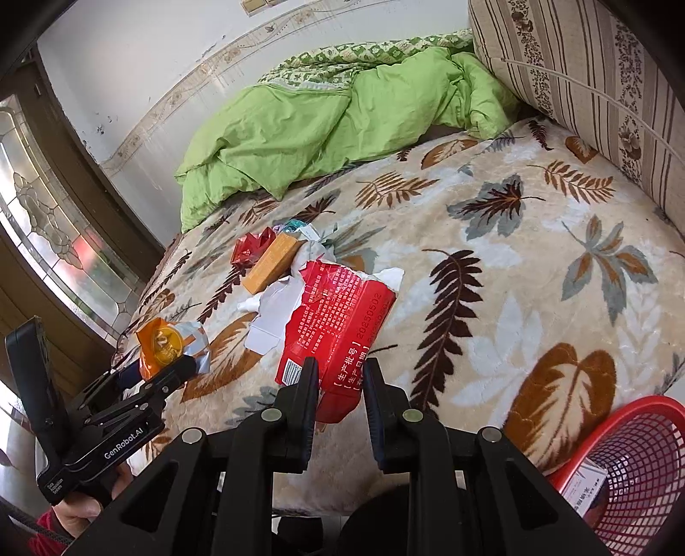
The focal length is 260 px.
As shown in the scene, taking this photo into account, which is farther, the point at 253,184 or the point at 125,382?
the point at 253,184

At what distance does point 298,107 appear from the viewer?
0.564m

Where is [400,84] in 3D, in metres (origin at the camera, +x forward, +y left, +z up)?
(0.492, -0.160, 0.536)

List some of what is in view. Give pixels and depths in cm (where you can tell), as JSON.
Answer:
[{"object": "white box", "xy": [584, 487]}, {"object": "torn red box", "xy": [338, 325], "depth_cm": 13.6}, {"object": "red mesh plastic basket", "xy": [642, 465]}]

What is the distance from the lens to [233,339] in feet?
1.149

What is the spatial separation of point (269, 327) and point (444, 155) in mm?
520

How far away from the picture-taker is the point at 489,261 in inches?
10.06

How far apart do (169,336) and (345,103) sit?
670 mm

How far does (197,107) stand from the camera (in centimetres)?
74.5

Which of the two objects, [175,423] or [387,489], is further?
[175,423]

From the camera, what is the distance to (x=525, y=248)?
242mm

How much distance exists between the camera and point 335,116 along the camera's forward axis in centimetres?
56.2

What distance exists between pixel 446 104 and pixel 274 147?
0.464m

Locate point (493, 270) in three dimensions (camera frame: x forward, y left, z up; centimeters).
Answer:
(24.6, -16.7, 2.7)

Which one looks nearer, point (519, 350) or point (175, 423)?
point (519, 350)

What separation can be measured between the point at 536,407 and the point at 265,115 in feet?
2.574

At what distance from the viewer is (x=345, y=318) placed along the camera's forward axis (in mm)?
135

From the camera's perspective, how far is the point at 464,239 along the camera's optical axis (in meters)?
0.296
